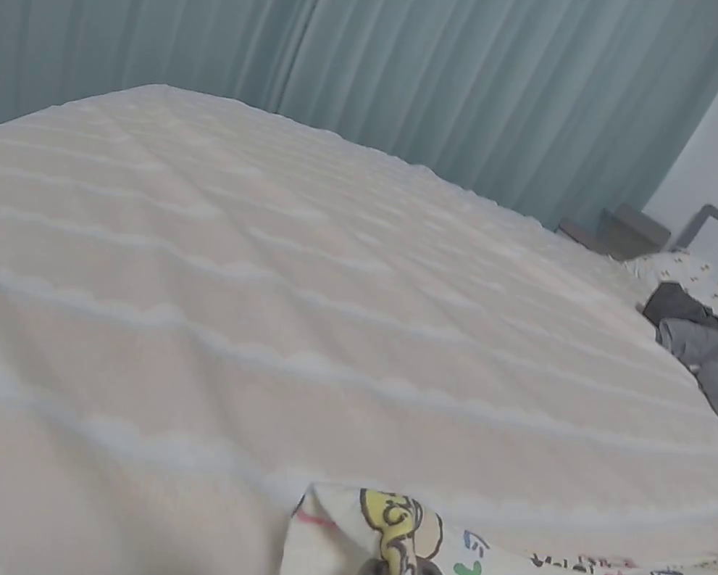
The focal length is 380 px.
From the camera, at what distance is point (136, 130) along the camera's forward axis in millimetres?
493

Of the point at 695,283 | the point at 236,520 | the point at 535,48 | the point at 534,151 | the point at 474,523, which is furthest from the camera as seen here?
the point at 534,151

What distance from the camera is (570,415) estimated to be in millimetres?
259

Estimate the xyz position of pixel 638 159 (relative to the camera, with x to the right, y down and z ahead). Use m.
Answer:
(1.266, -0.654, 1.465)

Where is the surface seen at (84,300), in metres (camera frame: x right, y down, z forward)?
(-0.155, 0.001, 0.189)

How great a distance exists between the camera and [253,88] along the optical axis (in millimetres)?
1142

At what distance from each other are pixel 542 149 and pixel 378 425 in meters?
1.511

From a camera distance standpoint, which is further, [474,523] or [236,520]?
[474,523]

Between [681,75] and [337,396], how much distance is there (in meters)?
2.017

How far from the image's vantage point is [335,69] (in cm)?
114.4

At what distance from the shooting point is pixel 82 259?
219 mm

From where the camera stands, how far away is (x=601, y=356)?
0.403 metres

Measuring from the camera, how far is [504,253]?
605mm

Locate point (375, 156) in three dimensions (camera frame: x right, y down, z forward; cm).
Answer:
(3.9, -34.2, 97.6)

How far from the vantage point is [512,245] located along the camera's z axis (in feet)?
2.154

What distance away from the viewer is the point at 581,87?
1.238 meters

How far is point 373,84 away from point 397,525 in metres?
1.321

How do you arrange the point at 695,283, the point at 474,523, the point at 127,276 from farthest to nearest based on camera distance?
the point at 695,283 → the point at 127,276 → the point at 474,523

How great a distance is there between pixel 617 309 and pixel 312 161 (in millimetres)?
620

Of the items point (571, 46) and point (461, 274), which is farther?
point (571, 46)

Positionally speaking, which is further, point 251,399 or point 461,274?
point 461,274

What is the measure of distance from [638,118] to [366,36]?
3.908 feet

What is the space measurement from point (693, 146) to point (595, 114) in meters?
0.631
